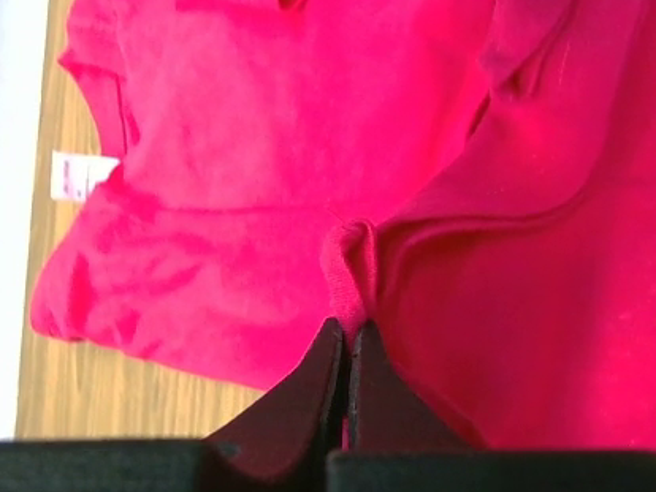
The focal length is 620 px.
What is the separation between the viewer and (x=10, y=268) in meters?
0.439

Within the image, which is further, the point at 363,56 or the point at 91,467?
the point at 363,56

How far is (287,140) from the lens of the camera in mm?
277

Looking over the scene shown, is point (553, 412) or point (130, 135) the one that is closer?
point (553, 412)

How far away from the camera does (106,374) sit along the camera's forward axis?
0.374 m

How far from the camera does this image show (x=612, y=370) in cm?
18.4

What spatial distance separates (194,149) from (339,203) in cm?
9.3

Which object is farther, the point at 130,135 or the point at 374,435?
the point at 130,135

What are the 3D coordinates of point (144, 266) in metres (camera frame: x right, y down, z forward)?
(-0.089, 0.010, 0.311)

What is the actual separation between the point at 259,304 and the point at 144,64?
0.146m

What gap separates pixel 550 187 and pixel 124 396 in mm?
279

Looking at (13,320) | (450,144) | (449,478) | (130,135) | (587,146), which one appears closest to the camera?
(449,478)

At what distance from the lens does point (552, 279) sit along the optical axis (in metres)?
0.189

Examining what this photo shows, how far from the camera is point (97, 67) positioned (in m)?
0.359

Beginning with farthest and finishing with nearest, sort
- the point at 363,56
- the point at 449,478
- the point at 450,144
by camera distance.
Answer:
the point at 363,56, the point at 450,144, the point at 449,478

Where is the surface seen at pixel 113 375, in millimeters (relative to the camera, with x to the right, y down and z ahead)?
(-125, 76, 371)

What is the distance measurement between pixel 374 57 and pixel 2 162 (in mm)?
305

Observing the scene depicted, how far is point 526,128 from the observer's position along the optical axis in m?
0.185

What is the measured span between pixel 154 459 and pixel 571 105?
0.581 ft

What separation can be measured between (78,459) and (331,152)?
0.757ft

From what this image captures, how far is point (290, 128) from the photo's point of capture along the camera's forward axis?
0.904 ft

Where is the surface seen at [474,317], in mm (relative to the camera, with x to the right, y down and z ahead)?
(46, 23, 193)

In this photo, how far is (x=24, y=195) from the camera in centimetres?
42.8
